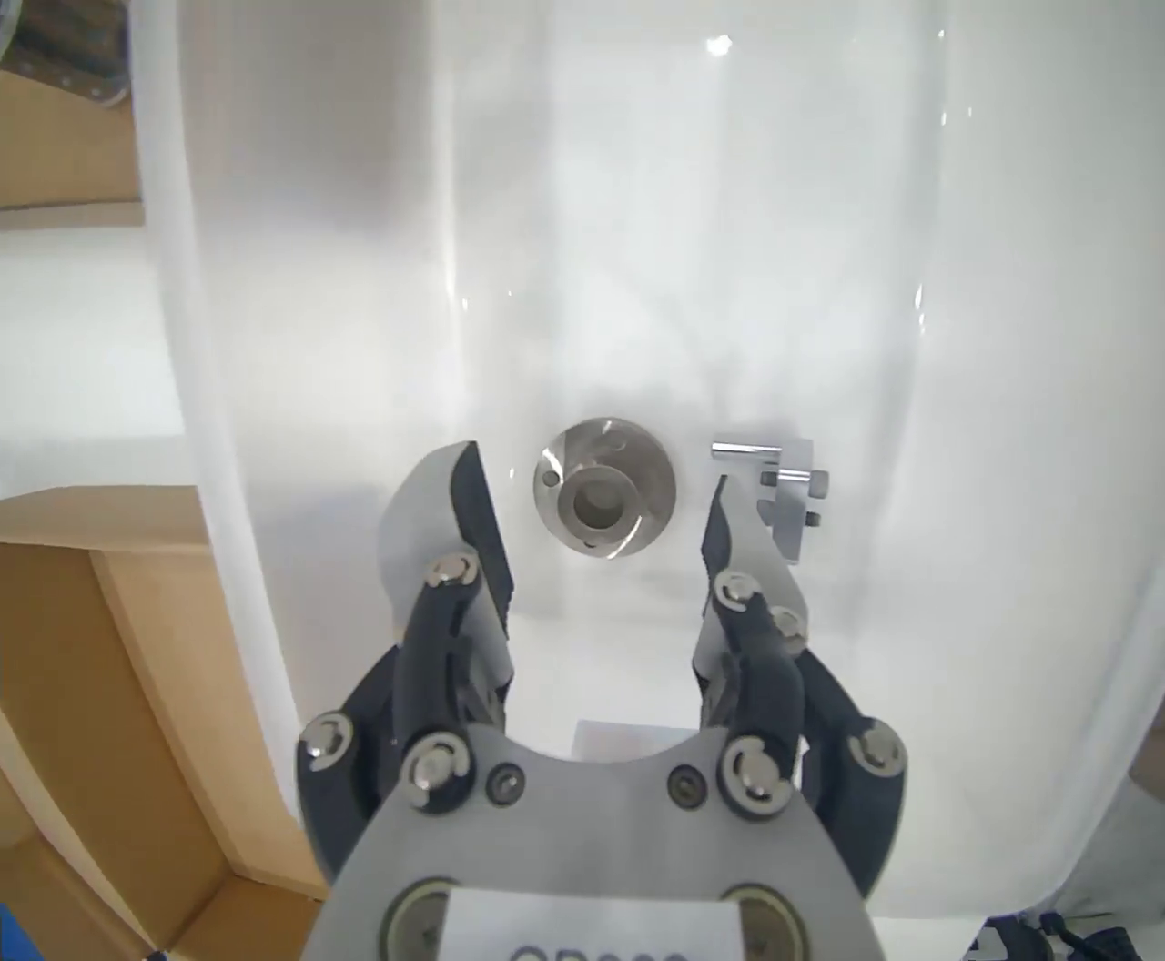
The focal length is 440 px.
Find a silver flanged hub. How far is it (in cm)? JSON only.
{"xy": [604, 479], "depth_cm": 15.6}
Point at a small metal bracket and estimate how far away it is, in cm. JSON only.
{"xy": [783, 475], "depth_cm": 14.7}
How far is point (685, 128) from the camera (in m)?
0.136
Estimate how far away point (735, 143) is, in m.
0.135
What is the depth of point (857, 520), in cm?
16.2
